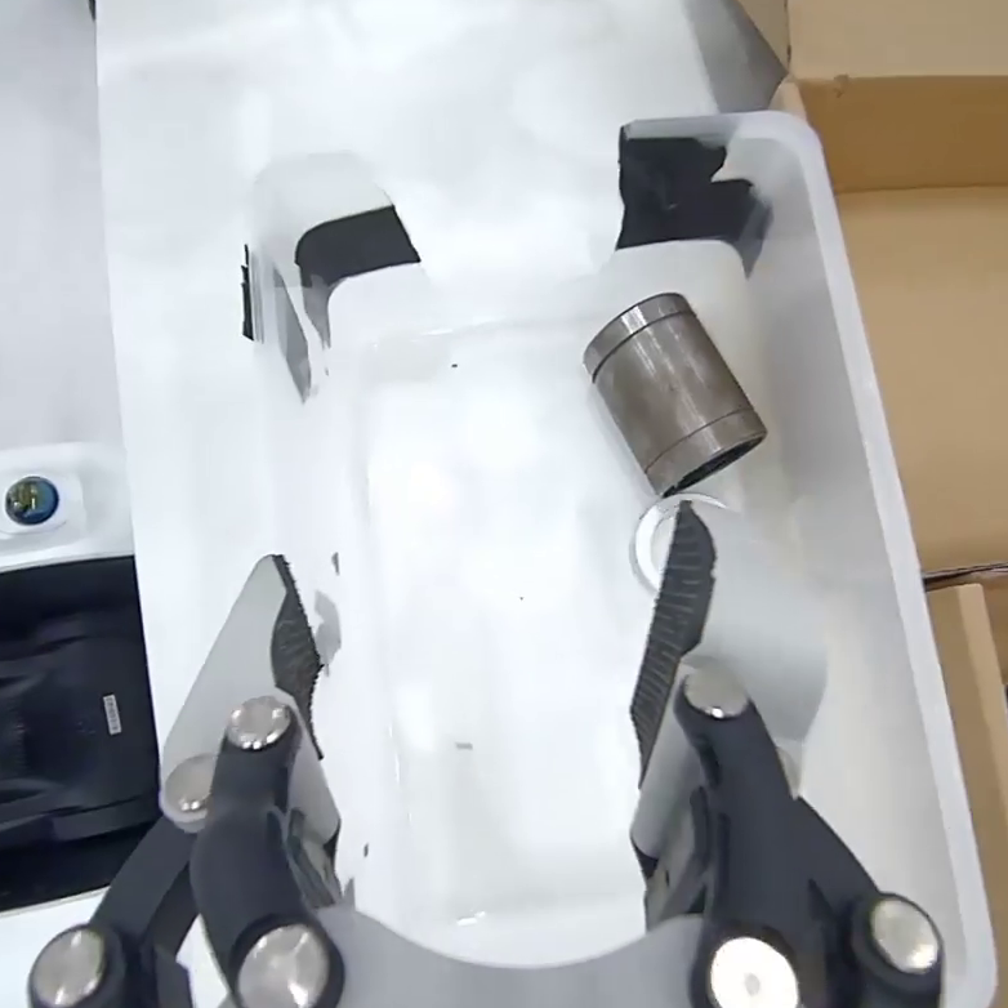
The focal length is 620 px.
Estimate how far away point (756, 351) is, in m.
0.278
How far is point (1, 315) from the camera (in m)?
0.999
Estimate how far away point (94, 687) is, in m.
0.636
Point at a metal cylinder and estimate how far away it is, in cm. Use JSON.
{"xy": [655, 366], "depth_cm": 24.4}
